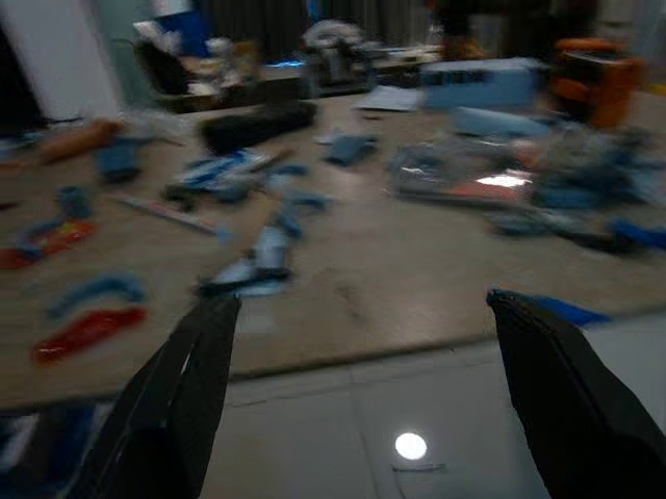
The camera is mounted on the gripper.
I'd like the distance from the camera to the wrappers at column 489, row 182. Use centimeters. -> Looks like 41.8 cm.
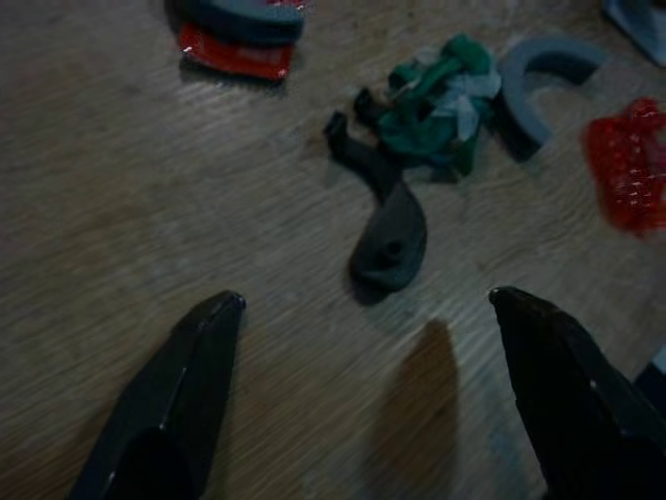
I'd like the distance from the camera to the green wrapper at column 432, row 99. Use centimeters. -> Looks like 13.9 cm.
